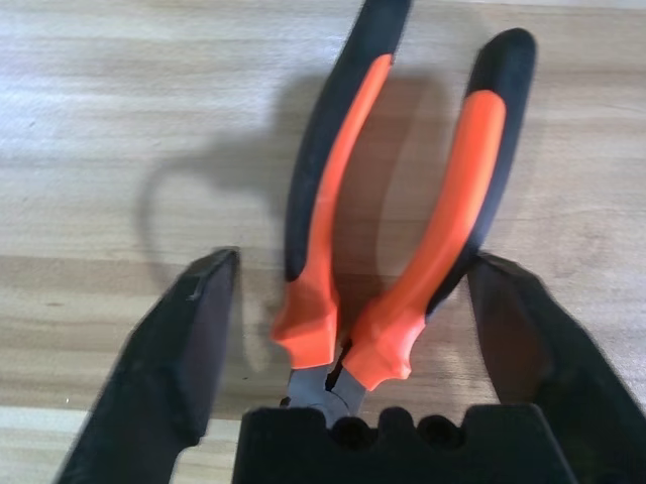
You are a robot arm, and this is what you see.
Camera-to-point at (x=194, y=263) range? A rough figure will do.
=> 11 cm.
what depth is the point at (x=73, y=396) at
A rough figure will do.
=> 14 cm.
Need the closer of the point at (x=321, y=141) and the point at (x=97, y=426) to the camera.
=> The point at (x=97, y=426).
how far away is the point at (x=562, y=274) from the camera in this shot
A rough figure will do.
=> 12 cm.
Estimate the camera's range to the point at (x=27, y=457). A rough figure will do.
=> 15 cm.
